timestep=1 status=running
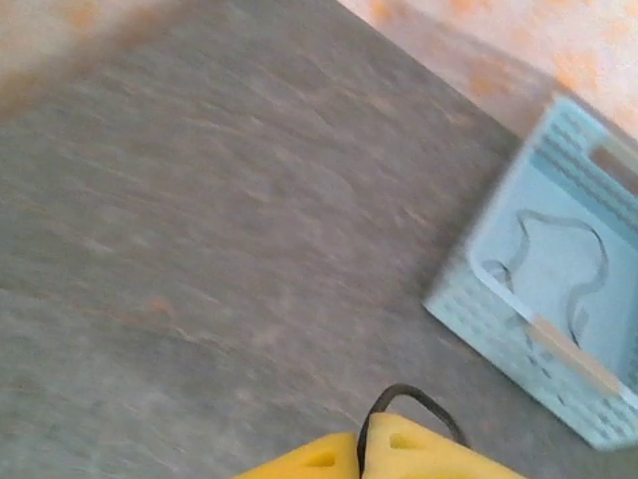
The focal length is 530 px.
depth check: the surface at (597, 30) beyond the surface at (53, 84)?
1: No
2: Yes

2

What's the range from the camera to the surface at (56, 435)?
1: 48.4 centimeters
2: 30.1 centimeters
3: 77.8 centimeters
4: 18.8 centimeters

2

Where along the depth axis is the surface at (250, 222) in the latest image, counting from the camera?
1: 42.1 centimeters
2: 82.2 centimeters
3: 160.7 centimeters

1

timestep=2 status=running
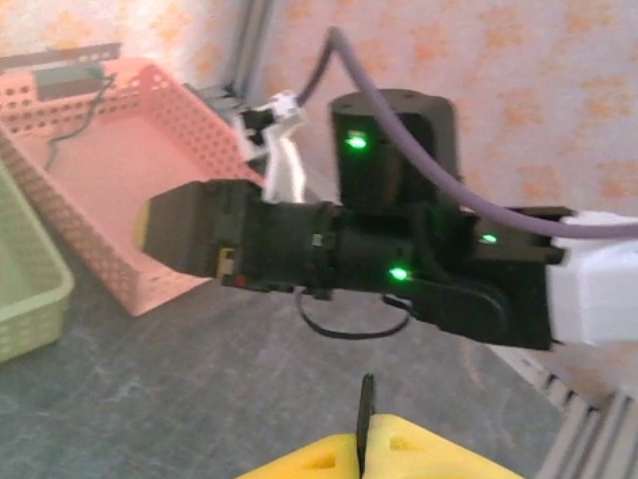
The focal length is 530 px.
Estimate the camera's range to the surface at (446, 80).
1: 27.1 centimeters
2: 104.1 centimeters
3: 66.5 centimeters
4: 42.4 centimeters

3

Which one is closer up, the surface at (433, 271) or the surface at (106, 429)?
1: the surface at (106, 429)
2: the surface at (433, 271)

2

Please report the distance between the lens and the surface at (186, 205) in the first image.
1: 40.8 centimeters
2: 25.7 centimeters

1

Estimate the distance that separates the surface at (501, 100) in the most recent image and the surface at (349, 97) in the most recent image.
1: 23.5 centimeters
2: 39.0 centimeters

2

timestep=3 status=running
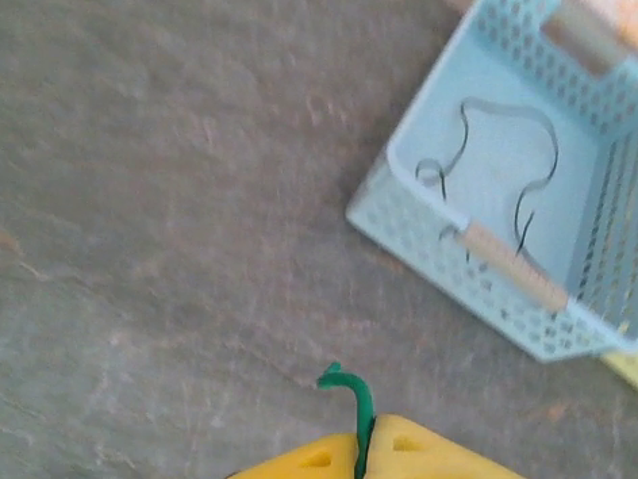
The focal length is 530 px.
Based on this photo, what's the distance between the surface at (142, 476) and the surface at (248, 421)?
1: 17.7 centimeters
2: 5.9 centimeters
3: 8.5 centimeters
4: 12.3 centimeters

2

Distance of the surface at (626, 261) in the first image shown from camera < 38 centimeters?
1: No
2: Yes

1

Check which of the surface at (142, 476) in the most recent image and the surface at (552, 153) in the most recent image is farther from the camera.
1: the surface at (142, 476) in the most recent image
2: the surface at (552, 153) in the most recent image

2

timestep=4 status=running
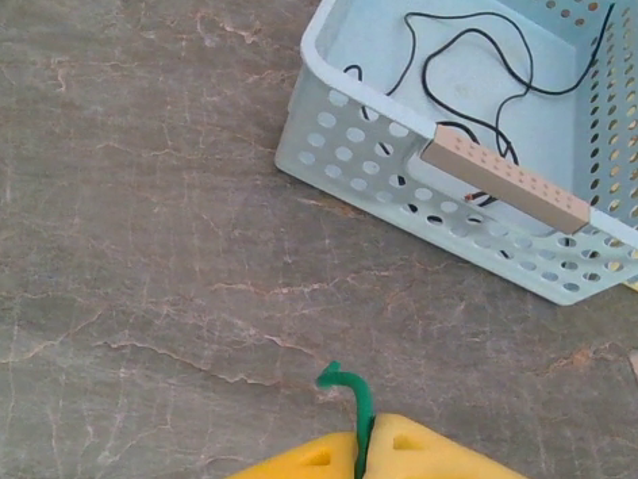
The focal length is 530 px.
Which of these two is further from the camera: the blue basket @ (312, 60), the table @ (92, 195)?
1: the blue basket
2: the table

2

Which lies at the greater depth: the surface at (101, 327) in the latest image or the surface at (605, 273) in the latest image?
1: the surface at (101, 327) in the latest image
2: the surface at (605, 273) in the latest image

2

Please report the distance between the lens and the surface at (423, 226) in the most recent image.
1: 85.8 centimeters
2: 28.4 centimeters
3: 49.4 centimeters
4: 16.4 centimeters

2

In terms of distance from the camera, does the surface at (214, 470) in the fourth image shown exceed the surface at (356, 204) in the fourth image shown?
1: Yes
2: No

2

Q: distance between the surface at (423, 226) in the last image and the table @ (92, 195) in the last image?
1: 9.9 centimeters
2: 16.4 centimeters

2

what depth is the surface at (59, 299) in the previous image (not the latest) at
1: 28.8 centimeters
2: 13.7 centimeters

1

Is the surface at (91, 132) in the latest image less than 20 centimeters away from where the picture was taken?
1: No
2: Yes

1

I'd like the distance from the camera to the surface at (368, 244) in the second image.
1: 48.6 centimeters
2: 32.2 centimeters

2

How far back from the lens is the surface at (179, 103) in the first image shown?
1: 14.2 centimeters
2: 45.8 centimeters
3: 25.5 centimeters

2

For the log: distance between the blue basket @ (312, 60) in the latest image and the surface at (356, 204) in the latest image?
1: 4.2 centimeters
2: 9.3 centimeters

2

